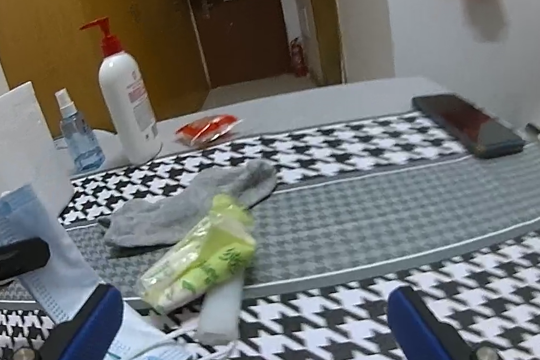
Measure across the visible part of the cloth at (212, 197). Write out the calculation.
Real size: about 16.3 cm
Opposite edges: (105, 241), (277, 171)
Size in pixels = sqrt((277 - 105)^2 + (241 - 171)^2) = 186 px
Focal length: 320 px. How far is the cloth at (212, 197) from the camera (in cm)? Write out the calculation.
Distance = focal length * real size / size in pixels = 320 * 16.3 / 186 = 28.0 cm
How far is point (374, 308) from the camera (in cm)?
16.8
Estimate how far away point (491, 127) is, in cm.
28.7
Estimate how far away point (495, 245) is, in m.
0.18
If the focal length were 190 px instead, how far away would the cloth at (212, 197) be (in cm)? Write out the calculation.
Distance = focal length * real size / size in pixels = 190 * 16.3 / 186 = 16.7 cm
